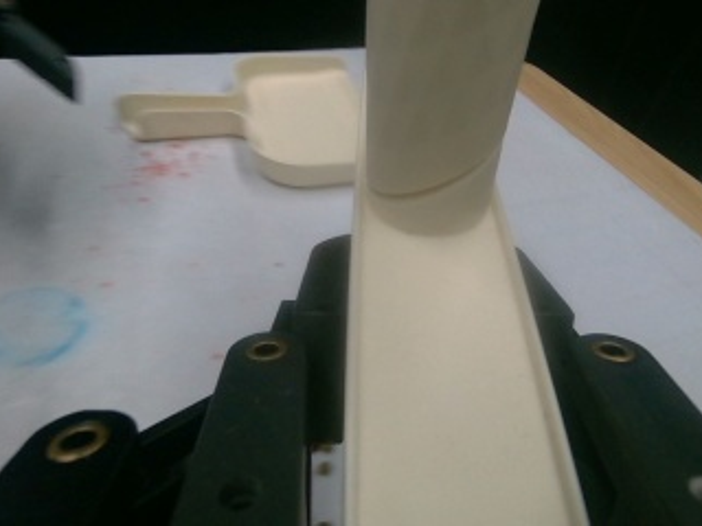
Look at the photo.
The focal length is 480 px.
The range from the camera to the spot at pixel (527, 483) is 6.1cm.
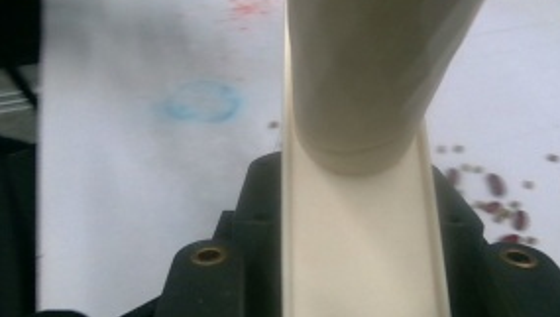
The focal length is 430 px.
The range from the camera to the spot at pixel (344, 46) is 6.1cm.
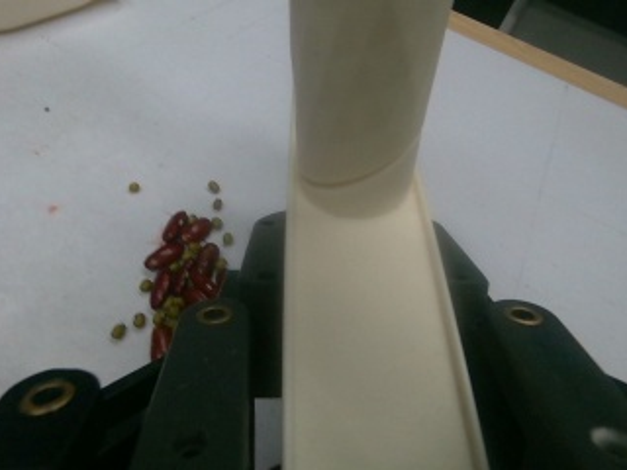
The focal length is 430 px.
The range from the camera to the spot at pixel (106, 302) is 14.6cm.
